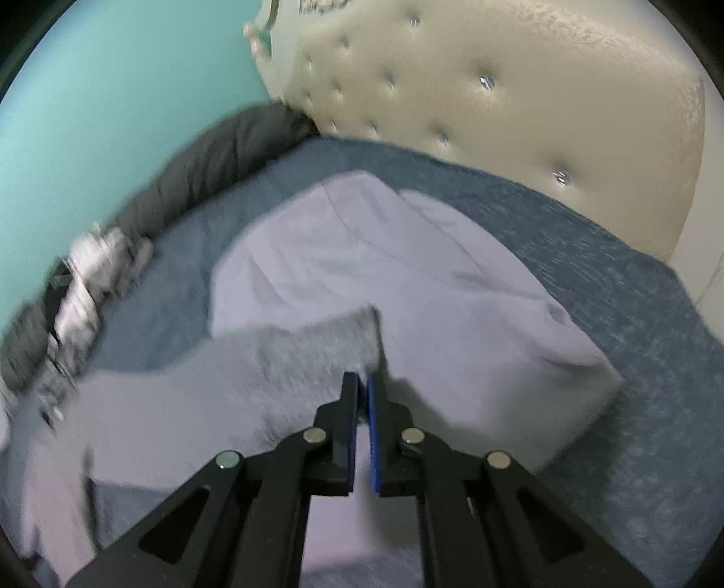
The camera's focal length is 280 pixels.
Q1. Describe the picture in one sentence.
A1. A dark two-fingered gripper is at a grey piece of fabric next to a pale lilac cloth item on a dark blue-grey bed, with a cream tufted headboard and a teal wall behind.

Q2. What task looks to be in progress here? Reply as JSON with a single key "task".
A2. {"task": "handling or folding soft fabric items"}

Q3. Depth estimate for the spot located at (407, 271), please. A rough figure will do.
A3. That's 0.18 m.

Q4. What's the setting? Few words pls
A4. On a bed, by its headboard

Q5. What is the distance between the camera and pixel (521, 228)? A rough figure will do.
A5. Close to 0.23 m.

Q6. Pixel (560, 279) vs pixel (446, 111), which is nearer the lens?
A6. Pixel (560, 279), by the look of it.

